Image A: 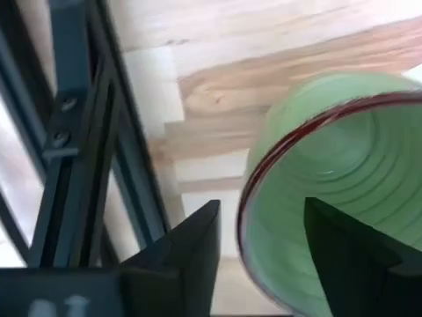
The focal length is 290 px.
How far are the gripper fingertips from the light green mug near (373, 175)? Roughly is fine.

I'd put it at 7 cm.

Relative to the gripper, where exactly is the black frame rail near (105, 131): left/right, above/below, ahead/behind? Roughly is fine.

8 cm left, 2 cm up and 5 cm forward.

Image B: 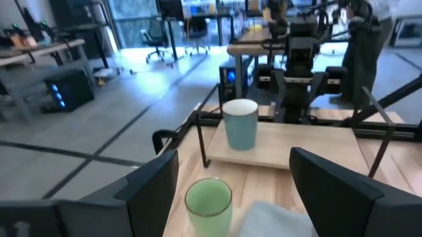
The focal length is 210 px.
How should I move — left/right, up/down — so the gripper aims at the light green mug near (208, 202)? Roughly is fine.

You'd go 2 cm left and 24 cm down.

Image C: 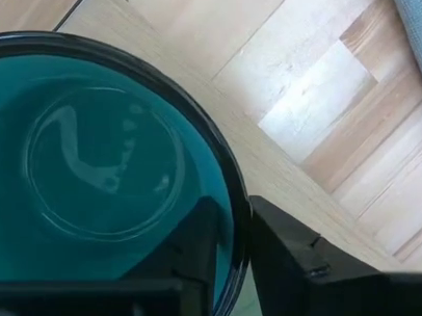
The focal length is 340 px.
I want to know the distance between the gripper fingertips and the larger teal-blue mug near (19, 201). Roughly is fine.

About 10 cm straight-line.

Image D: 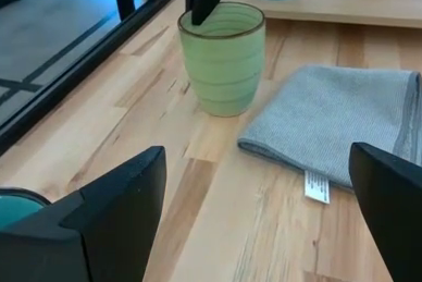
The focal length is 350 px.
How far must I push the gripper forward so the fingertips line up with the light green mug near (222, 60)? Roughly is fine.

About 22 cm, forward only.

